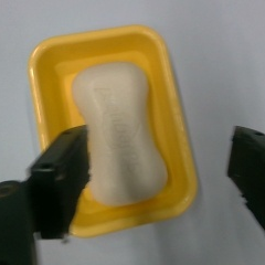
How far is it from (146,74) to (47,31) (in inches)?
3.57

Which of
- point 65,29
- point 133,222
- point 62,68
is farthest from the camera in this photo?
point 65,29

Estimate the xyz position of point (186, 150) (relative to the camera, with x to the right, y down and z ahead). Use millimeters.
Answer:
(35, 12, 157)

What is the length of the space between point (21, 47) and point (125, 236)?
17.1cm

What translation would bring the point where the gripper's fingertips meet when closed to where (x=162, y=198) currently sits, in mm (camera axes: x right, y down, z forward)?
(10, 38, 49)

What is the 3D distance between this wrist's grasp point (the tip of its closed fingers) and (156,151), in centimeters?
4.2

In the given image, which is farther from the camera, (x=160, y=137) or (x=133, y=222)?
(x=160, y=137)

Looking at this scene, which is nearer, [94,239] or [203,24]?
[94,239]

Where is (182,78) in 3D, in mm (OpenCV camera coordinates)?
(42, -45, 201)

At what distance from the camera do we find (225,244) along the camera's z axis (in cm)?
18.9

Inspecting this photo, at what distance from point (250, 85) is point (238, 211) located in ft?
0.35

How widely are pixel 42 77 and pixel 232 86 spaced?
15.2 centimetres

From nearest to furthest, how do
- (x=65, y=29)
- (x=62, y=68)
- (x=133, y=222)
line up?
(x=133, y=222) → (x=62, y=68) → (x=65, y=29)

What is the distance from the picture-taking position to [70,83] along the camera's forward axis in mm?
181

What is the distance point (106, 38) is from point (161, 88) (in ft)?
0.17

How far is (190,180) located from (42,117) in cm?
10.4

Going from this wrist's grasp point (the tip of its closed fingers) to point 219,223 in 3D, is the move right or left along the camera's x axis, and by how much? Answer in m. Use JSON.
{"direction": "right", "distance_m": 0.059}

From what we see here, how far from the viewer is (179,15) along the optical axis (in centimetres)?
20.7

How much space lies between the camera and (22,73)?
0.19 metres

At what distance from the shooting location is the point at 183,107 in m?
0.20

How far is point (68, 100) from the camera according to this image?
0.18 m

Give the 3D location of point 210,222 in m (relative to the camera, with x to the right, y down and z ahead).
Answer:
(0.062, 0.072, 0.190)

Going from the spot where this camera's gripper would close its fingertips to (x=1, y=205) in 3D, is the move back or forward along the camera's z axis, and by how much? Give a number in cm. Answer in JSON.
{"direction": "back", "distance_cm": 5.3}

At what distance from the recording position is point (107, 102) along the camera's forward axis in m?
0.15

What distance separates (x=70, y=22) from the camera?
19.8 cm

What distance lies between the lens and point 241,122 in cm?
20.1

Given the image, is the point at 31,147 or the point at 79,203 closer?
the point at 79,203
